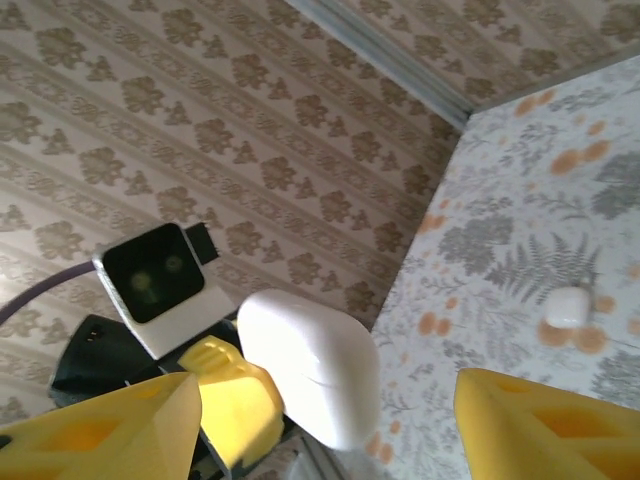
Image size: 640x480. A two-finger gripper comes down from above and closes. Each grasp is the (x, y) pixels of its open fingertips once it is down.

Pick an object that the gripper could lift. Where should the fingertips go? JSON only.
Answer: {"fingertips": [[550, 336], [591, 283]]}

